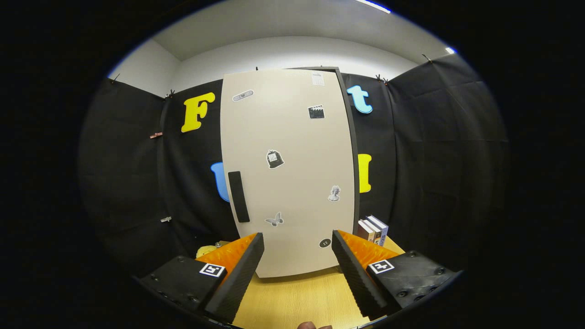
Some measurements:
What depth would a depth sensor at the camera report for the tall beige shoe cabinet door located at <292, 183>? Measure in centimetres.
about 33.2 cm
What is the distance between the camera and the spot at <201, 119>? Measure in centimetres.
about 73.8 cm
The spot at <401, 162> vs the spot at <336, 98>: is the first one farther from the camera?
yes
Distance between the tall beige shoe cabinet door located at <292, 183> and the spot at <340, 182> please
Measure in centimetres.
about 11.9 cm
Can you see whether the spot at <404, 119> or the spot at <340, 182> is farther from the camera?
the spot at <404, 119>
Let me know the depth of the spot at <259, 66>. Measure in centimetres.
about 85.6 cm
